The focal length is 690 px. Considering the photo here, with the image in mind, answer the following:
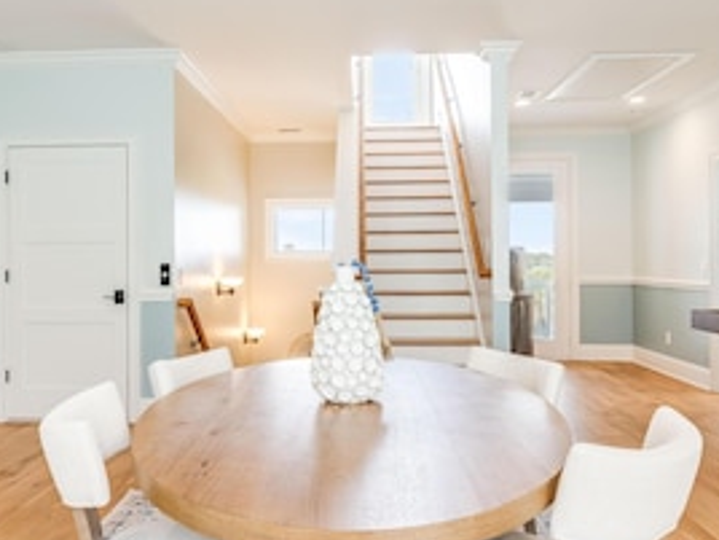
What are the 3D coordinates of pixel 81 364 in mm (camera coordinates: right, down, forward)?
(-1908, 642, 4589)

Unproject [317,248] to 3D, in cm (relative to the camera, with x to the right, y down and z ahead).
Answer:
(-50, -24, 782)

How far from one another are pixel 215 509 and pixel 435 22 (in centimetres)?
355

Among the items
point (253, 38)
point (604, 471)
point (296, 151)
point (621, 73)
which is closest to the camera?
point (604, 471)

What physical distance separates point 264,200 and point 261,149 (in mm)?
581

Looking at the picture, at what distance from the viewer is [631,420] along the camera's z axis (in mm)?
4825

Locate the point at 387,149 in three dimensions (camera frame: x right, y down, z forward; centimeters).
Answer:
(30, -140, 799)

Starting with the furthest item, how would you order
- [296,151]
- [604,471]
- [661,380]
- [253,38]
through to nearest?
[296,151] → [661,380] → [253,38] → [604,471]

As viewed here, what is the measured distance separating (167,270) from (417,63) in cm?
560

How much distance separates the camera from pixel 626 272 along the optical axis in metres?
7.49

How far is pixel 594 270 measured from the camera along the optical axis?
7523 millimetres

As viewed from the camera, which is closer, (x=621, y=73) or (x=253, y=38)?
(x=253, y=38)

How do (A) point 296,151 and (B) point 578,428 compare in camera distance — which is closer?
(B) point 578,428

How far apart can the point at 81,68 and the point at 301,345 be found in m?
2.42

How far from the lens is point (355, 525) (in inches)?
42.9

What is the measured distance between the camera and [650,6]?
12.9 ft

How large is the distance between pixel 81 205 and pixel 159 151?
25.4 inches

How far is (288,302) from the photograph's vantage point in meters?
7.77

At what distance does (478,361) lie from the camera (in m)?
2.78

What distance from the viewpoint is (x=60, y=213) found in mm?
4579

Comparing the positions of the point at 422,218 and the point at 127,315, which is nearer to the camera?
the point at 127,315

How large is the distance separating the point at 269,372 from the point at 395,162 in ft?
18.1

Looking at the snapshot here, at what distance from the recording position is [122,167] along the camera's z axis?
15.0ft
